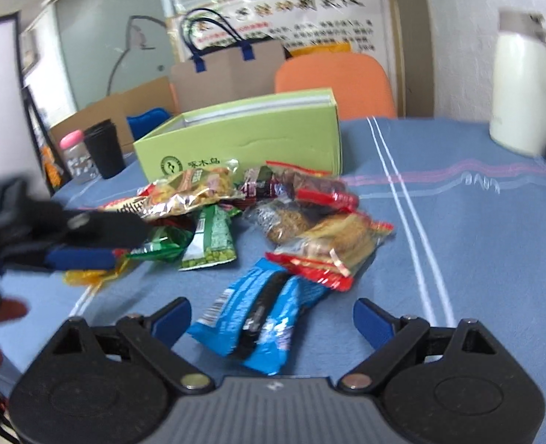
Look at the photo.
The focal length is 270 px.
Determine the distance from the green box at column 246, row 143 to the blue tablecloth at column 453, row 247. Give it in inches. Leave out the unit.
10.0
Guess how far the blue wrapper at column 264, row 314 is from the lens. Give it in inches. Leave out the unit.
6.1
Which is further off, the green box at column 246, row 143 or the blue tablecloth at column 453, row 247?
green box
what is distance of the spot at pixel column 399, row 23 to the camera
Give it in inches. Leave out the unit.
31.7
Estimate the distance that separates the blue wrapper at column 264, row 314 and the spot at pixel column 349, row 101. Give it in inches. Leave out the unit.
29.5
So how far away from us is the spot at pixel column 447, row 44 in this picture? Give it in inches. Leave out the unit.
26.6
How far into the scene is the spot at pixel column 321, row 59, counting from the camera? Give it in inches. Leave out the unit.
28.5
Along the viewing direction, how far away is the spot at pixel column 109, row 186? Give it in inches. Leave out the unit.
19.6
